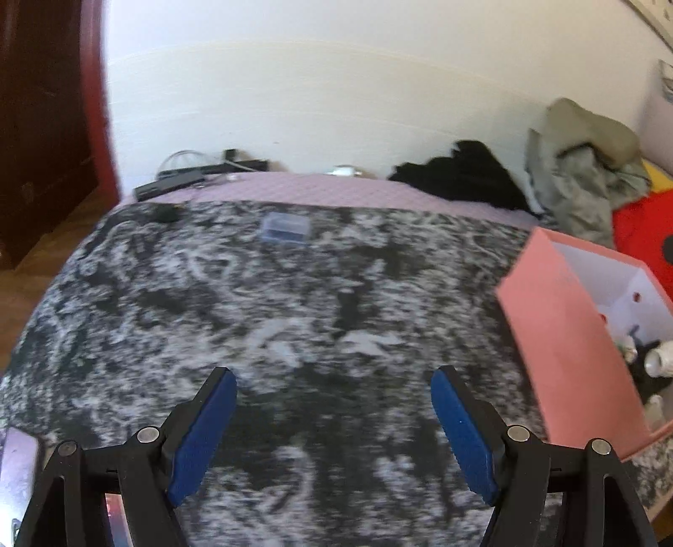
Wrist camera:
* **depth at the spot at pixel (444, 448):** 19.6 cm.
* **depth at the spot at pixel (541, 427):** 20.5 cm.
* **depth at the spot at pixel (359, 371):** 24.6 cm.
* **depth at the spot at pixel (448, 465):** 18.4 cm.
